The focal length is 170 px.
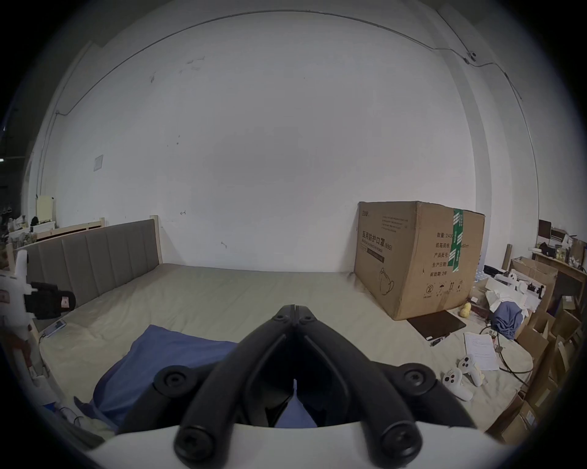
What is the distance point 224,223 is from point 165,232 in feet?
1.782

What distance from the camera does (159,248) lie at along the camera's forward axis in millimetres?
1147

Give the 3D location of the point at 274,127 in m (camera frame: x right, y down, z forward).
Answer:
(-0.128, -0.733, 1.034)

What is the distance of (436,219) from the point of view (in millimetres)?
526

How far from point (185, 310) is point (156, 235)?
33.55 inches

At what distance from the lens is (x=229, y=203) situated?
1.120 meters

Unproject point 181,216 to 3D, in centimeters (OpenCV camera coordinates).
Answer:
(-84.0, -13.7, 112.7)

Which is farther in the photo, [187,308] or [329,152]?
[329,152]

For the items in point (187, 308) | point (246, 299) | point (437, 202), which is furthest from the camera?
point (437, 202)

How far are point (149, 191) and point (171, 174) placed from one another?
270mm

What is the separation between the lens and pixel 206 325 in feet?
1.778

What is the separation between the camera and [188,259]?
1182 mm

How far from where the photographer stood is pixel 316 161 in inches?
42.56

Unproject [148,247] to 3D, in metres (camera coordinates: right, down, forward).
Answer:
(-1.067, 0.090, 0.995)

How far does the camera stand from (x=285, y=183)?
1105mm

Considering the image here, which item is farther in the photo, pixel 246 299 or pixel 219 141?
pixel 219 141

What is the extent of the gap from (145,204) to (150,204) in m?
0.056

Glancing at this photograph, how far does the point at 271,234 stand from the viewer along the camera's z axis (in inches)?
45.64

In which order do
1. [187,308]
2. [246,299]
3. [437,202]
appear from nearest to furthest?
[187,308], [246,299], [437,202]

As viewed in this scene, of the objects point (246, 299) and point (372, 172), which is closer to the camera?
point (246, 299)

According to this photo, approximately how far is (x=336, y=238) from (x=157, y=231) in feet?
4.533

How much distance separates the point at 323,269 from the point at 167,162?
1.447 metres

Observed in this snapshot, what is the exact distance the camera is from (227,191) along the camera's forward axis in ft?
3.629
